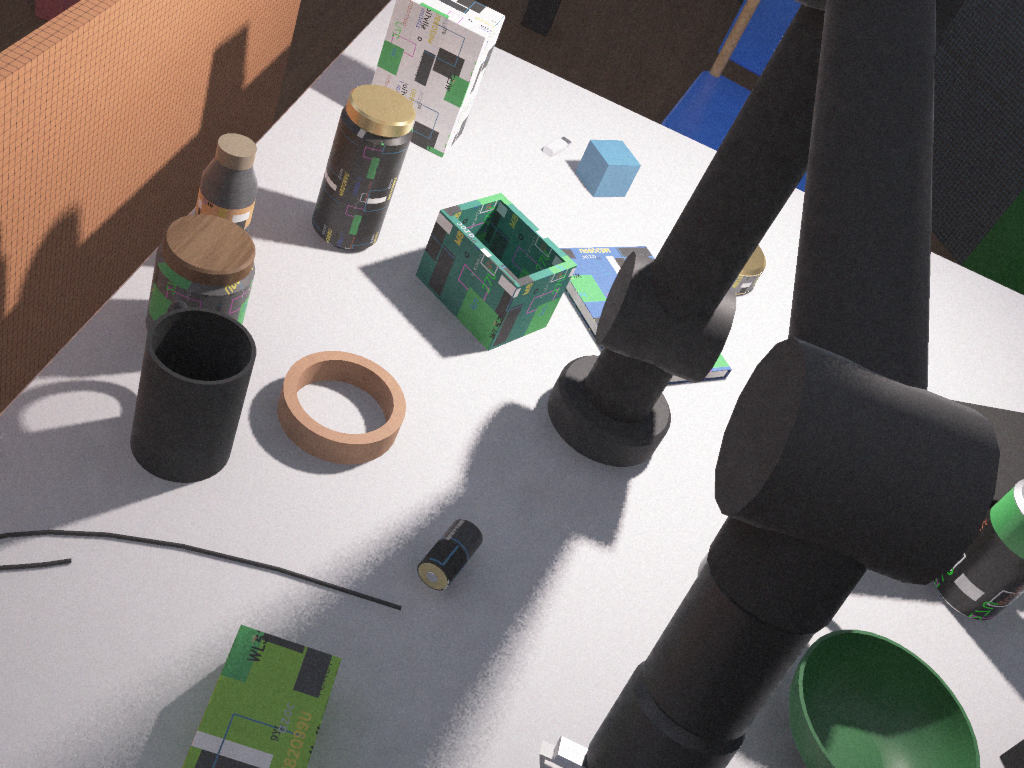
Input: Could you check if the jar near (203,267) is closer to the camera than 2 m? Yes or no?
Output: Yes
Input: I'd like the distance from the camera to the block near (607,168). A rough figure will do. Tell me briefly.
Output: Roughly 1.18 m.
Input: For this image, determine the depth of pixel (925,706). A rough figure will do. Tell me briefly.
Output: About 0.81 m.
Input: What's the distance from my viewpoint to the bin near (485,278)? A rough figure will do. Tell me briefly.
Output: Somewhere near 0.94 m.
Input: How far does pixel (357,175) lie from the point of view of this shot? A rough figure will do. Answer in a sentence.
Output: The camera is 0.93 m from pixel (357,175).
